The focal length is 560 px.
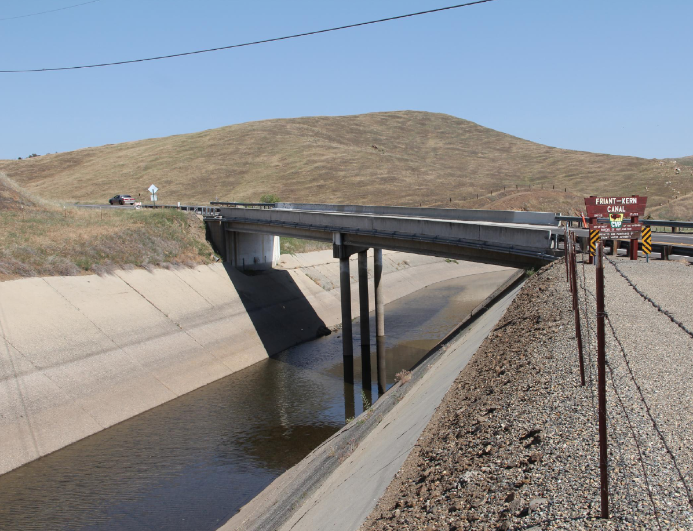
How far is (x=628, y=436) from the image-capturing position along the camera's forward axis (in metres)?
7.60

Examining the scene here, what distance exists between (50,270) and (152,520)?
18218 mm

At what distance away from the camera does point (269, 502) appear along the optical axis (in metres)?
13.2

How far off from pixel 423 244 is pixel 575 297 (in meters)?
15.5

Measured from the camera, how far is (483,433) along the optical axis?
930 cm

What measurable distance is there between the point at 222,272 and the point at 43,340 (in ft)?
51.9

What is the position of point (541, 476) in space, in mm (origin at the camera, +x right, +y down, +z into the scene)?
(2543, 2748, 7258)

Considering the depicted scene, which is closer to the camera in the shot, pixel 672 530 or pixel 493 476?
pixel 672 530

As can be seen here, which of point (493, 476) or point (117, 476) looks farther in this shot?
point (117, 476)

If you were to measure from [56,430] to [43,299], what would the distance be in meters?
7.97

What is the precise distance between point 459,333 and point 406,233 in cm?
577

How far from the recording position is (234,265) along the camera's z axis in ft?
135

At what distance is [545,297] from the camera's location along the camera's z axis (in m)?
16.8

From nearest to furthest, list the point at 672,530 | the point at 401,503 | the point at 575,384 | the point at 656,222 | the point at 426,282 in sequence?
the point at 672,530 < the point at 401,503 < the point at 575,384 < the point at 656,222 < the point at 426,282

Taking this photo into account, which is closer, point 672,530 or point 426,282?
point 672,530

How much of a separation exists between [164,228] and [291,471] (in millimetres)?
29553

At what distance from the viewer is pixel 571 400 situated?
30.3ft

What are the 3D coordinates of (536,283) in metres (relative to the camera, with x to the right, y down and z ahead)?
(6.43, 0.62, 18.80)

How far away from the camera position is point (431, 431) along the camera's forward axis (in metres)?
10.8

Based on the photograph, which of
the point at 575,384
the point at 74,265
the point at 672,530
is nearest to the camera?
the point at 672,530

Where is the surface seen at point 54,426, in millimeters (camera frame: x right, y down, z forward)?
(-10938, 6028, 20859)

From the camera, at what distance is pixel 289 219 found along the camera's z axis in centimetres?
3500

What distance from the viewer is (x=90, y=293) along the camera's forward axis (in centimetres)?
2889
